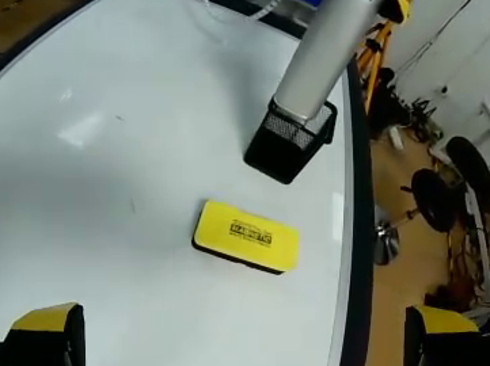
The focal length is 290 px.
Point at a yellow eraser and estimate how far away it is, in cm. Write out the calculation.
Position in the image: (230, 233)
Opposite edges: (198, 222), (297, 255)
Span in the image = sqrt((297 - 198)**2 + (255 - 222)**2) = 104 px
True span ~ 11.1 cm
Distance = focal length * true span / span in the image = 290 * 11.1 / 104 = 31.0 cm
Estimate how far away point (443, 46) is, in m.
1.880
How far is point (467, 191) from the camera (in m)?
1.921
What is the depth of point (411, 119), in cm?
242.1
